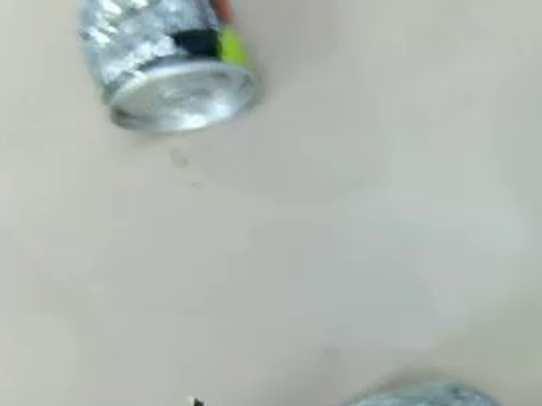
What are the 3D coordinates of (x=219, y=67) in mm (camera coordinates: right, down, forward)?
(-17, -43, 231)

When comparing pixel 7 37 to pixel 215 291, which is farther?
pixel 7 37

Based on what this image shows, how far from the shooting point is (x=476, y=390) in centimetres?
22.7

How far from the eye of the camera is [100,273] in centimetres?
27.6

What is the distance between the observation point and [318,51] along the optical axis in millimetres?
262

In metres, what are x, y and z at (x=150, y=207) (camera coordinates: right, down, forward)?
(-0.045, 0.001, 0.273)

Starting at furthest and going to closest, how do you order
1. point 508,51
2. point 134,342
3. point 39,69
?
point 39,69, point 134,342, point 508,51

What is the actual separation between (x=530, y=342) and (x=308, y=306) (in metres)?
0.077

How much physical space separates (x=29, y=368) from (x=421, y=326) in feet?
0.514

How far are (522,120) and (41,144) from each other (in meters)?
0.188

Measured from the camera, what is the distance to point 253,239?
26.0 cm

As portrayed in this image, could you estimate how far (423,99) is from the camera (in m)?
0.248

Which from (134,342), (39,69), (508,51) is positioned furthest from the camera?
(39,69)

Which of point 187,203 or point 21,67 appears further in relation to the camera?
point 21,67

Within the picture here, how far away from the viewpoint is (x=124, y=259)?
0.899 feet

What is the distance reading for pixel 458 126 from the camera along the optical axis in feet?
0.799

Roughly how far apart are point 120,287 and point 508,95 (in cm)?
15.8

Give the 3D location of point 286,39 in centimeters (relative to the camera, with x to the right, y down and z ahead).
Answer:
(0.5, -6.0, 26.7)

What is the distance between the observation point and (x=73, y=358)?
275 mm

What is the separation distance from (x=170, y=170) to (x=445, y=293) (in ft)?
0.363

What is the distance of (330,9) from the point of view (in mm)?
263

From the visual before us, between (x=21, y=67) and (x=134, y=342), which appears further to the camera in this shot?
(x=21, y=67)

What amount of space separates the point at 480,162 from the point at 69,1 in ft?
0.602
